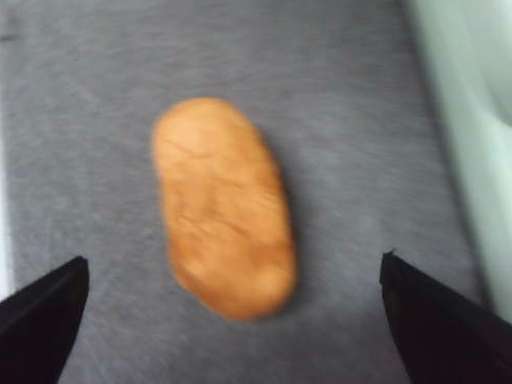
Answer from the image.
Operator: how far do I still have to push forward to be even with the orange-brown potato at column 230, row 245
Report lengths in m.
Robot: 0.049m.
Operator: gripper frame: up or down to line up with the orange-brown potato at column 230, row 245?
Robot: Down.
